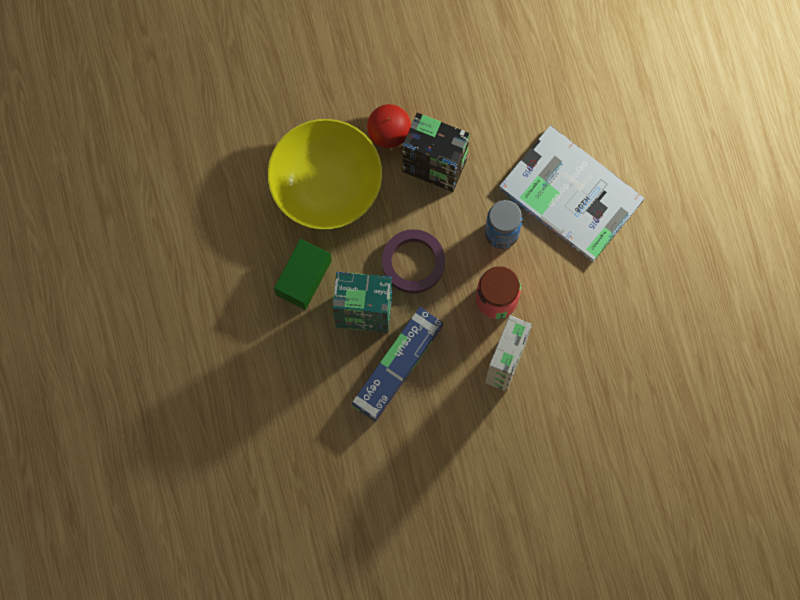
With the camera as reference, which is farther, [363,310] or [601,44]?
[601,44]

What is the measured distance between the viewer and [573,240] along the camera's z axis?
11.036 ft

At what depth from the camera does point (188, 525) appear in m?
3.283

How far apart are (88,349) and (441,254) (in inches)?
24.80

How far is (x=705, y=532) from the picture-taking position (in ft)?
10.756

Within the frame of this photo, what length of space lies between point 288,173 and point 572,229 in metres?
0.504

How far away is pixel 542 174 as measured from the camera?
11.119 ft

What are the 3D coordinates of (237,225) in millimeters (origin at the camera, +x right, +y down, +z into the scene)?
(-284, -130, 3394)

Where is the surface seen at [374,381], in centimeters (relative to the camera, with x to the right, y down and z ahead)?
(-4.3, 13.8, 329.3)

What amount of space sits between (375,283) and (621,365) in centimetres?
46.4

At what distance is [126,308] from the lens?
11.034 ft

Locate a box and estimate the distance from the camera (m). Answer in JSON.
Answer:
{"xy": [435, 152], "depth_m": 3.252}

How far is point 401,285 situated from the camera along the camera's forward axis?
3.346m

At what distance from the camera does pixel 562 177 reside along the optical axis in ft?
11.115

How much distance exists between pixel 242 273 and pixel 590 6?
0.786 m

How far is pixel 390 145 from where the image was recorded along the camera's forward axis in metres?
3.379
